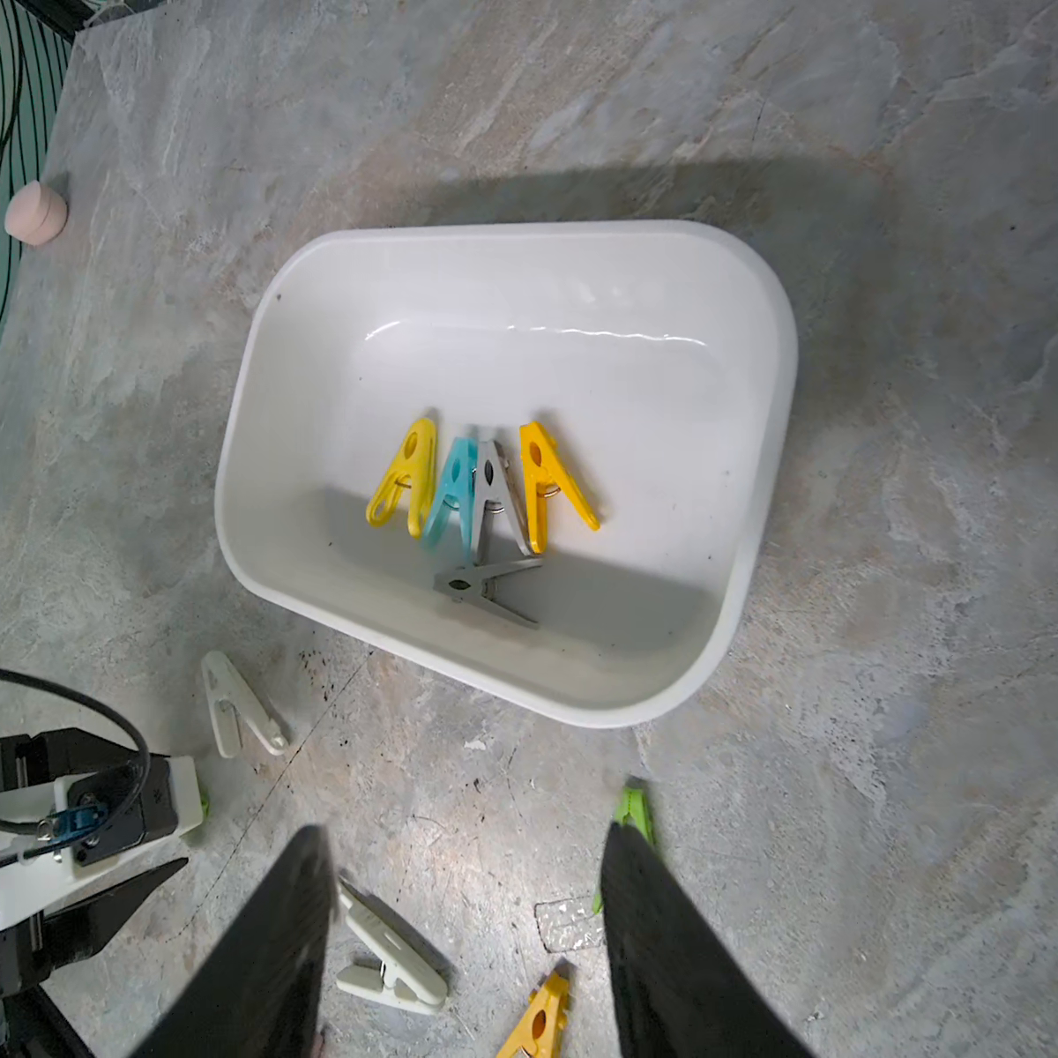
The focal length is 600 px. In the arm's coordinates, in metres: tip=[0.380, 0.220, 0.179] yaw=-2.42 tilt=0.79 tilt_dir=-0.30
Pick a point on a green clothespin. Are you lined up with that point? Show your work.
Green clothespin: at (635, 799)
Going straight down, the gripper lands at: (656, 729)
Error right in the picture ≈ -0.008 m
Error up in the picture ≈ -0.025 m
Picture right, in the arm's axes = (cos(yaw), sin(yaw)) = (cos(-2.42), sin(-2.42)) = (-0.751, -0.661)
Picture up, in the arm's axes = (-sin(yaw), cos(yaw)) = (0.661, -0.751)
Move = error right × picture right + error up × picture up = -0.008 × (-0.751, -0.661) + (-0.025) × (0.661, -0.751) = (-0.011, 0.024) m
New position = tip + move = (0.380, 0.220) + (-0.011, 0.024) = (0.369, 0.244) m
Length of the move = √((-0.011)² + 0.024²) = 0.026 m
Lined up (within 0.02 m)? 0.026 ≥ 0.02, so no
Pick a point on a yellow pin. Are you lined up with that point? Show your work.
Yellow pin: at (412, 472)
Going straight down, the gripper lands at: (656, 729)
Error right in the picture ≈ -0.110 m
Error up in the picture ≈ 0.113 m
Picture right, in the arm's axes = (cos(yaw), sin(yaw)) = (cos(-2.42), sin(-2.42)) = (-0.751, -0.661)
Picture up, in the arm's axes = (-sin(yaw), cos(yaw)) = (0.661, -0.751)
Move = error right × picture right + error up × picture up = -0.110 × (-0.751, -0.661) + 0.113 × (0.661, -0.751) = (0.157, -0.012) m
New position = tip + move = (0.380, 0.220) + (0.157, -0.012) = (0.537, 0.208) m
Length of the move = √(0.157² + (-0.012)²) = 0.157 m
Lined up (within 0.02 m)? 0.157 ≥ 0.02, so no
